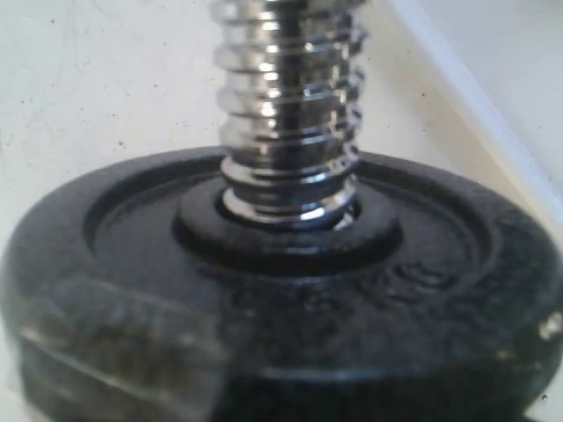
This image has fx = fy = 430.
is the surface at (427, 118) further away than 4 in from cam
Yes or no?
Yes.

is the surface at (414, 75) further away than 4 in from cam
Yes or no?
Yes.

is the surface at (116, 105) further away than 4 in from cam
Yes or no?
Yes.

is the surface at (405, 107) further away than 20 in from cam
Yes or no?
No.

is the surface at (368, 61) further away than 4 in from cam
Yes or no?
Yes.

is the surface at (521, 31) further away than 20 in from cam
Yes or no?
No.

